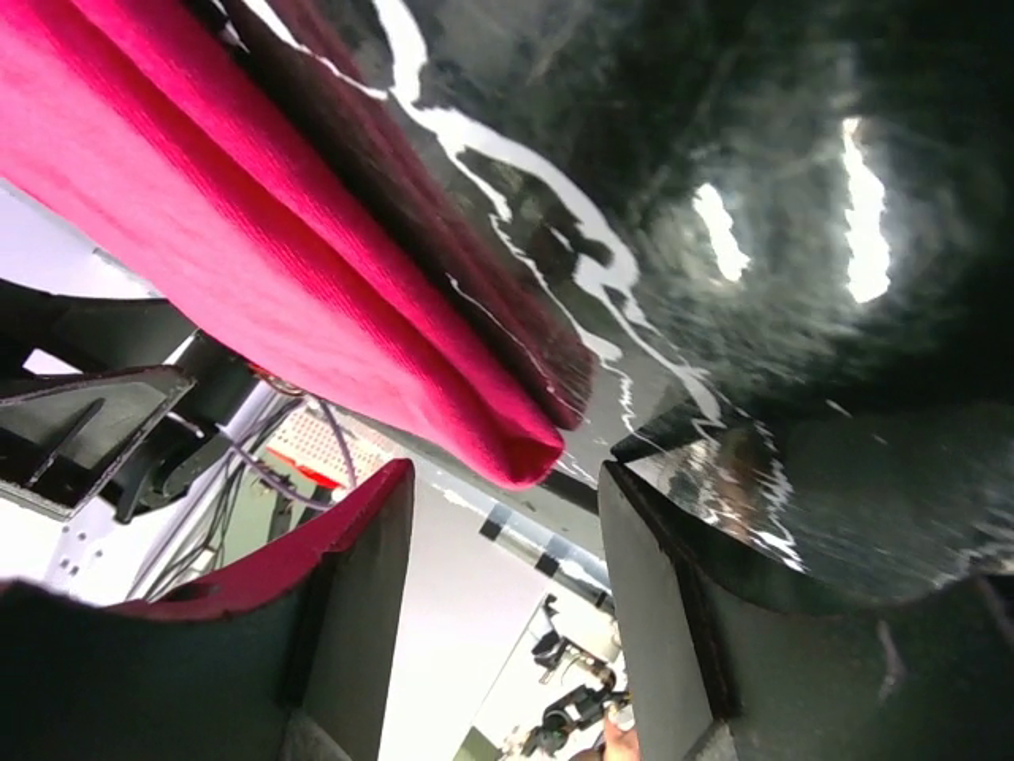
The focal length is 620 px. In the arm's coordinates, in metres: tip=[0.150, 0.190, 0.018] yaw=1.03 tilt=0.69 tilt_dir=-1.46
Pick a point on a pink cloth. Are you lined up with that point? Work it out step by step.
Pink cloth: at (135, 130)
Going straight down, the gripper lands at: (537, 420)
Error right in the image ≈ -0.054 m
Error up in the image ≈ 0.083 m
Image right, in the arm's axes = (cos(yaw), sin(yaw)) = (cos(1.03), sin(1.03)) = (0.515, 0.857)
Image up, in the arm's axes = (-sin(yaw), cos(yaw)) = (-0.857, 0.515)
Move = error right * image right + error up * image up = -0.054 * (0.515, 0.857) + 0.083 * (-0.857, 0.515) = (-0.099, -0.004) m
Target = tip + move = (0.150, 0.190) + (-0.099, -0.004) = (0.051, 0.186) m
Length of the move = sqrt((-0.099)^2 + (-0.004)^2) = 0.099 m
Lined up (within 0.02 m)? 0.099 >= 0.02, so no
